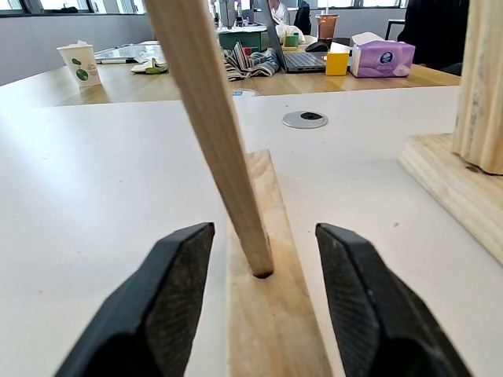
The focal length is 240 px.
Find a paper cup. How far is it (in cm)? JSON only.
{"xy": [81, 64], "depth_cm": 55.0}
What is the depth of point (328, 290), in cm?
9.3
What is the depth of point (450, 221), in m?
0.155
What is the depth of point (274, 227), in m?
0.129
